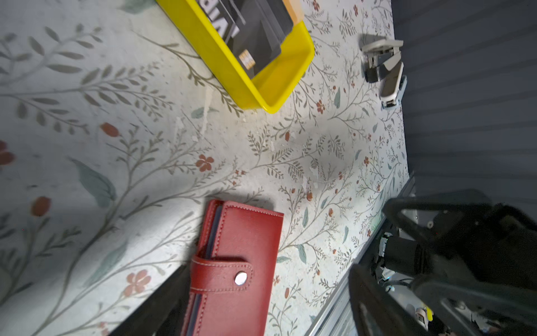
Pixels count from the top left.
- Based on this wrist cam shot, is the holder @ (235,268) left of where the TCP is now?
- Yes
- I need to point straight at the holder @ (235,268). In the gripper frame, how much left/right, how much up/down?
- 2.5cm left, 4.1cm down.
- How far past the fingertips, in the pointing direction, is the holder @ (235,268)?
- Roughly 3.4cm.
